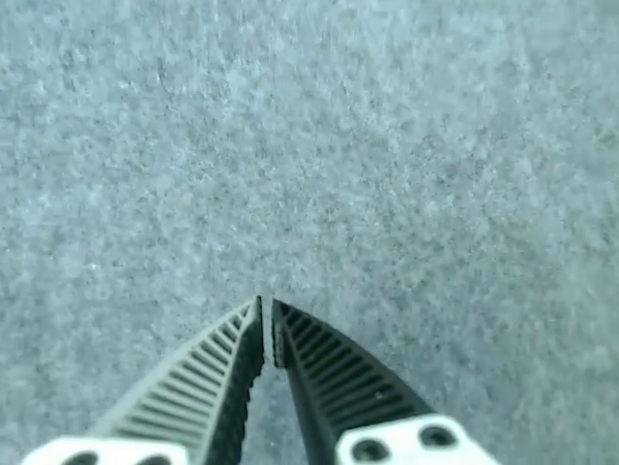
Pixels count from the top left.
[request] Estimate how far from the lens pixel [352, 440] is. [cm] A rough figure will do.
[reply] approx. 7 cm
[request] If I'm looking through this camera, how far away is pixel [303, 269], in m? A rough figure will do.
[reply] approx. 0.14 m
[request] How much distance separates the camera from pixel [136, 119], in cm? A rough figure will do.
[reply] approx. 13 cm
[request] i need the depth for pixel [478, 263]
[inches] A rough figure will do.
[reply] approx. 6 in
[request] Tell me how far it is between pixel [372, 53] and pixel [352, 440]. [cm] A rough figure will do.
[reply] approx. 11 cm
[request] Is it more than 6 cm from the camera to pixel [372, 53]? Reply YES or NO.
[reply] YES
